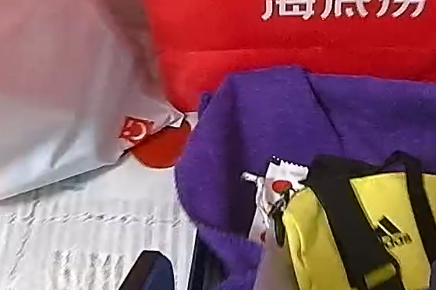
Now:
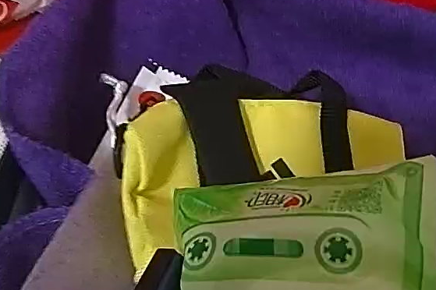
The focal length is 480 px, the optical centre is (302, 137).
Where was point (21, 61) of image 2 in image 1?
[192, 176]
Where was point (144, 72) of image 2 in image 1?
[272, 166]
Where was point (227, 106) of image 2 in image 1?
[343, 185]
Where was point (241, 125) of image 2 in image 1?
[354, 197]
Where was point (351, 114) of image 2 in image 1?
[426, 177]
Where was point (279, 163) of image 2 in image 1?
[383, 219]
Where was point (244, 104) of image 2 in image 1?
[353, 182]
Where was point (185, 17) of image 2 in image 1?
[294, 122]
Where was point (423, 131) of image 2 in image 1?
out of view
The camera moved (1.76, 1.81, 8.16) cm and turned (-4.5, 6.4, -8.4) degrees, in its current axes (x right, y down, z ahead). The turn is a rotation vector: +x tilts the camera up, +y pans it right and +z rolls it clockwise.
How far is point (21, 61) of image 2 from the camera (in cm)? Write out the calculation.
Match in image 1: (192, 176)
Lens distortion: too large to triangulate
Estimated depth ~ 15.1 cm
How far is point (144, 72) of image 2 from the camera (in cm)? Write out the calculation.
Match in image 1: (272, 166)
Lens distortion: too large to triangulate
Estimated depth ~ 19.8 cm
